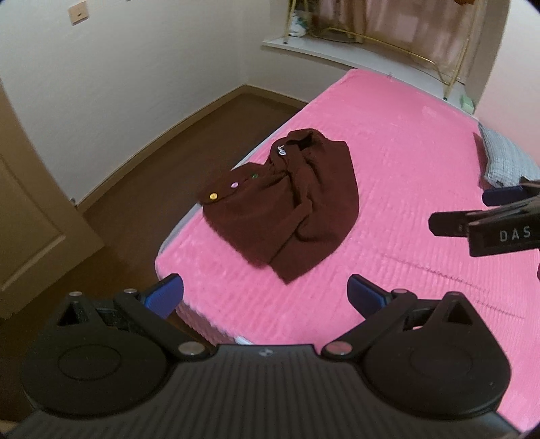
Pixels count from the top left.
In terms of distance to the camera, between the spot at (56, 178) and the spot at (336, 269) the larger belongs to the spot at (56, 178).
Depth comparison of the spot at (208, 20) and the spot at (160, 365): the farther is the spot at (208, 20).
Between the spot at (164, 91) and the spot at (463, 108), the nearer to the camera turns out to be the spot at (463, 108).
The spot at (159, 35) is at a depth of 100.1 cm.
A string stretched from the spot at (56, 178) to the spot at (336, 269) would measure 133.1 cm.
